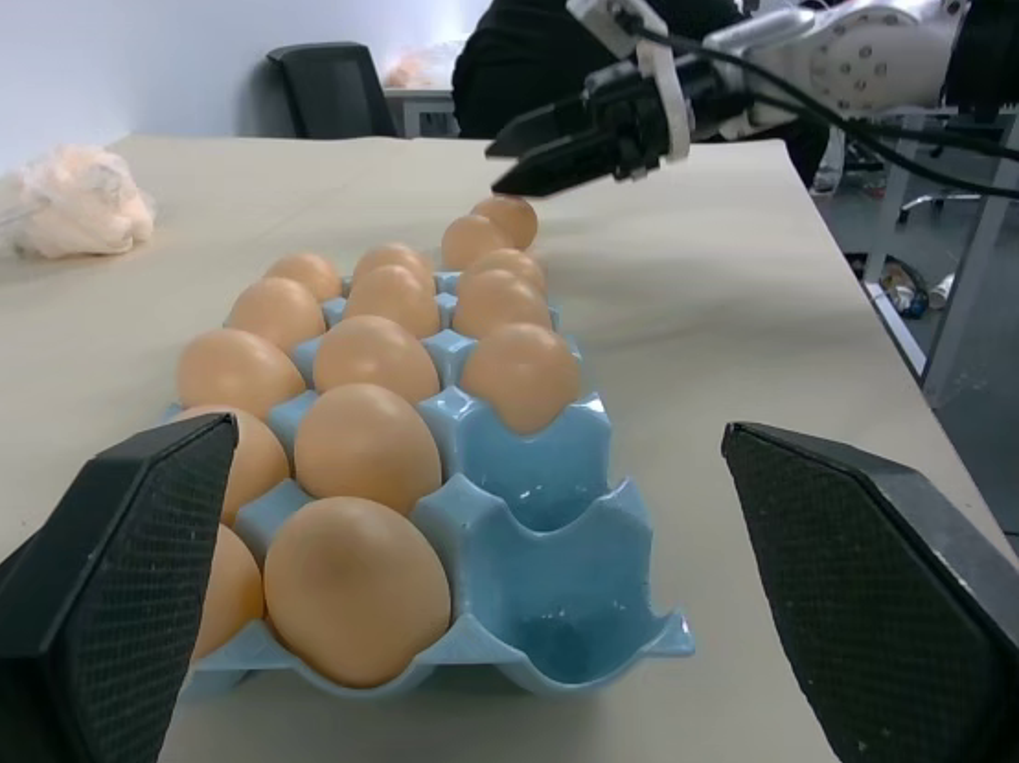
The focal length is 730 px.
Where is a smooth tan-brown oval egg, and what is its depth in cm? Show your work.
Location: (354, 581)
Opposite edges: (289, 518), (413, 655)
Size in the image = √((413 − 289)² + (655 − 518)²) = 185 px
Real size ≈ 3.4 cm
Depth = focal length × real size / size in the image = 730 × 3.4 / 185 = 13.4 cm
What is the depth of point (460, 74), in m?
1.066
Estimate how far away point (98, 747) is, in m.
0.062
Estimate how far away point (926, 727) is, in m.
0.062
